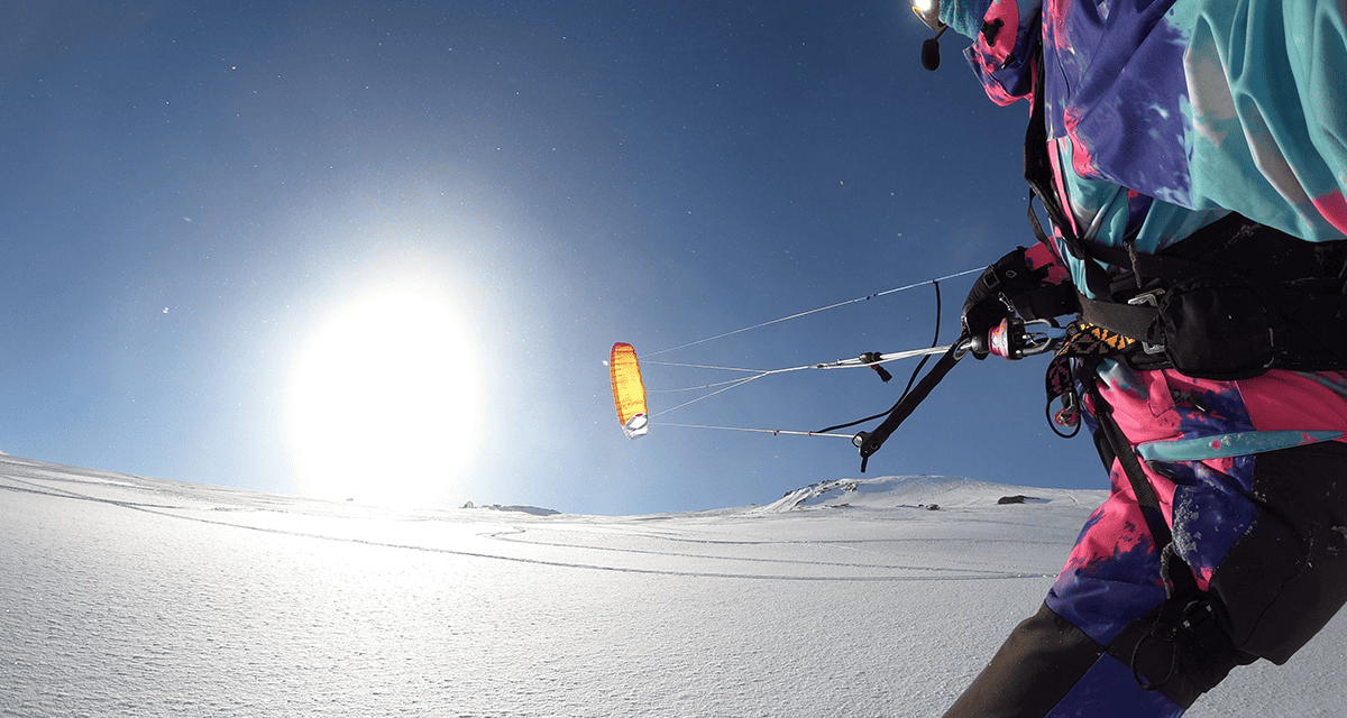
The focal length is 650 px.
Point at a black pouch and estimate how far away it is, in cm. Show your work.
Location: (1217, 328)
Edges: (1160, 296), (1274, 359)
Size in the image = sqrt((1274 - 1160)^2 + (359 - 296)^2) = 130 px
Actual size: about 17.9 cm
Distance from the camera = focal length * actual size / size in the image = 650 * 17.9 / 130 = 89.5 cm
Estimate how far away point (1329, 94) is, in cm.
61.1
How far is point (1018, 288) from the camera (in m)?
1.472
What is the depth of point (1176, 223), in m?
0.955
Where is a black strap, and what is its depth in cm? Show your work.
Location: (1144, 494)
Edges: (1087, 369), (1187, 592)
Size in the image = sqrt((1187 - 1087)^2 + (592 - 369)^2) = 244 px
Actual size: about 36.3 cm
Distance from the camera = focal length * actual size / size in the image = 650 * 36.3 / 244 = 96.7 cm
